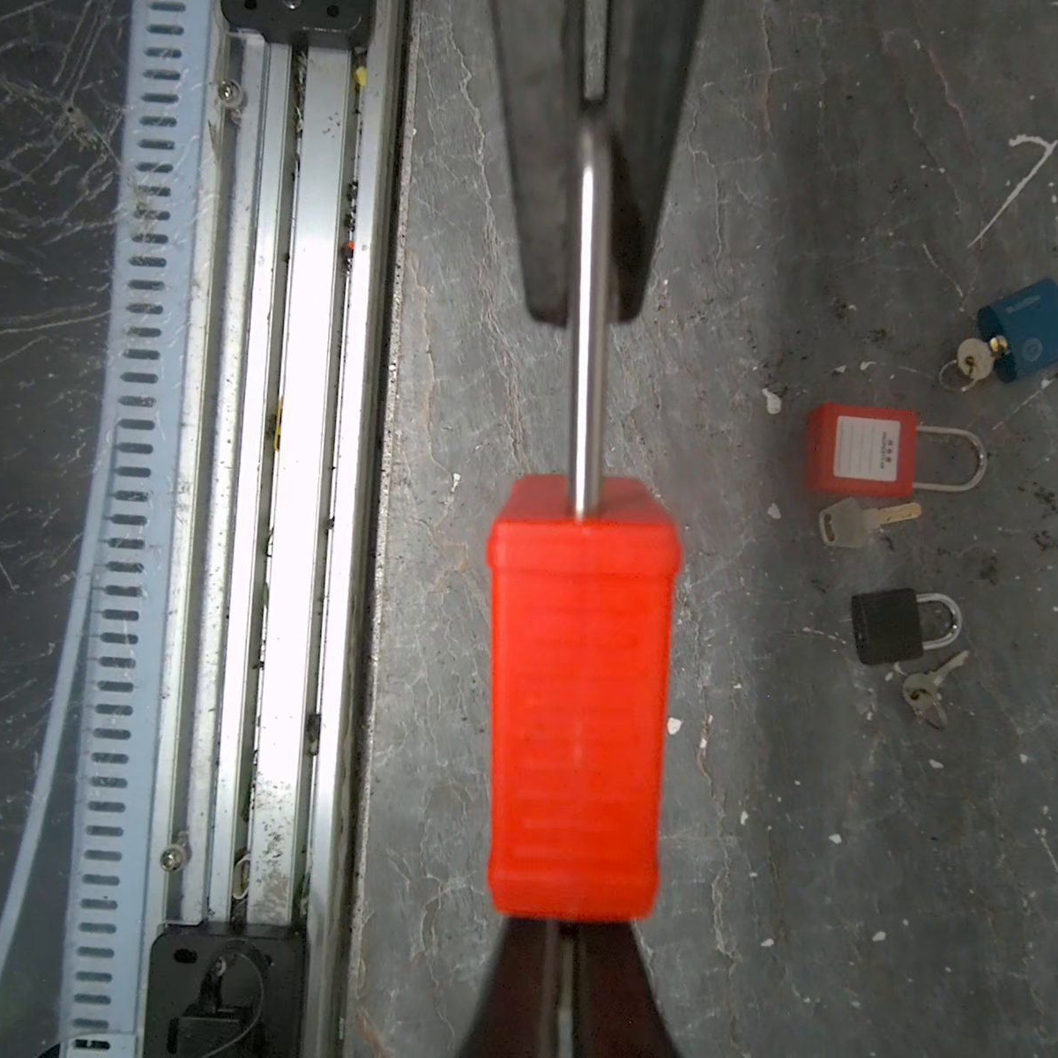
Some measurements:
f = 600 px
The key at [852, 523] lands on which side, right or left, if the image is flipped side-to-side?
left

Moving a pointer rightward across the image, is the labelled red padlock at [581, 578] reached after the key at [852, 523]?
no

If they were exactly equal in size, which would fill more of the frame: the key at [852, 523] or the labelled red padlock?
the labelled red padlock

